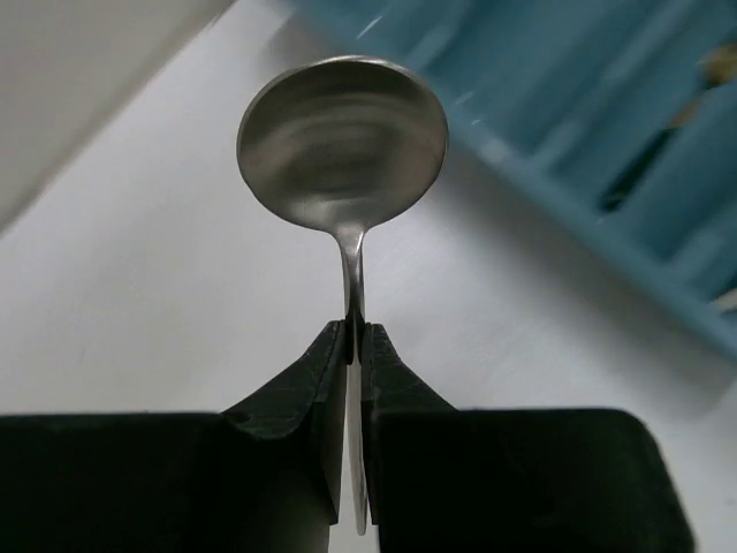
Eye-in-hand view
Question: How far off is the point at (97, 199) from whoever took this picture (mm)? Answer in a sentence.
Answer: Measured from the camera, the point at (97, 199) is 383 mm away.

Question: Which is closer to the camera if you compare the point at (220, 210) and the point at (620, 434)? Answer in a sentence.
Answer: Of the point at (220, 210) and the point at (620, 434), nearest the camera position is the point at (620, 434).

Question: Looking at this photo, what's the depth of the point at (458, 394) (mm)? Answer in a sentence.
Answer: Measured from the camera, the point at (458, 394) is 350 mm away.

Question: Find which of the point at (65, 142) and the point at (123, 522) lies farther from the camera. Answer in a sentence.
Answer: Measured from the camera, the farther of the point at (65, 142) and the point at (123, 522) is the point at (65, 142).

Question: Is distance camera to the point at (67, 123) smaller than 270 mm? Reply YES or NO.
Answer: NO

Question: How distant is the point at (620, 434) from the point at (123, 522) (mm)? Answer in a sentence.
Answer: A string stretched from the point at (123, 522) to the point at (620, 434) would measure 35 mm.

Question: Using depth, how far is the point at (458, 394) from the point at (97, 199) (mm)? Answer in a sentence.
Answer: Measured in 3D, the distance from the point at (458, 394) to the point at (97, 199) is 343 mm.

